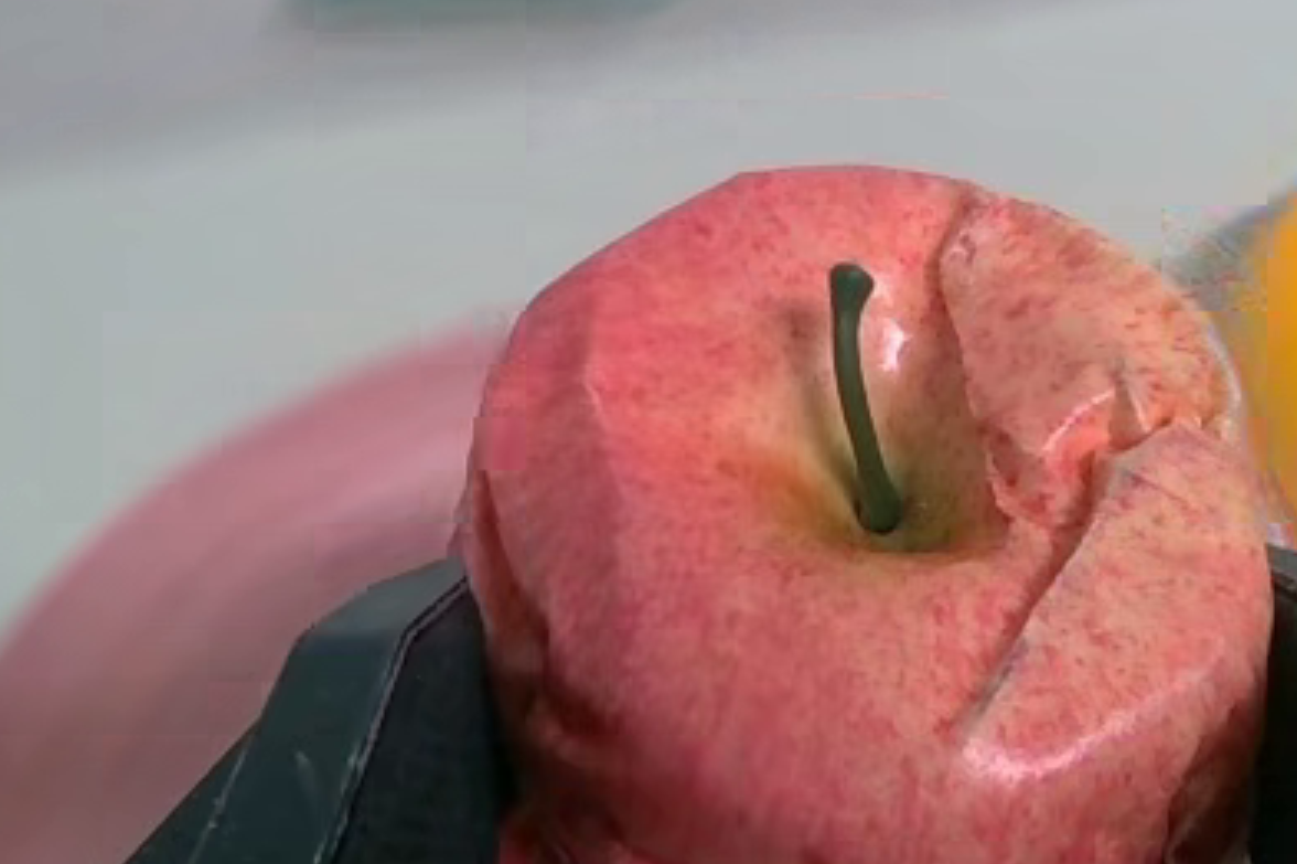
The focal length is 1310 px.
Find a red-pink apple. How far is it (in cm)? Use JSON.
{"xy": [868, 670], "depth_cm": 7.5}
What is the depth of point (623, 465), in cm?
8.4
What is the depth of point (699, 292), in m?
0.098
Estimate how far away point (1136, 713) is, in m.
0.075
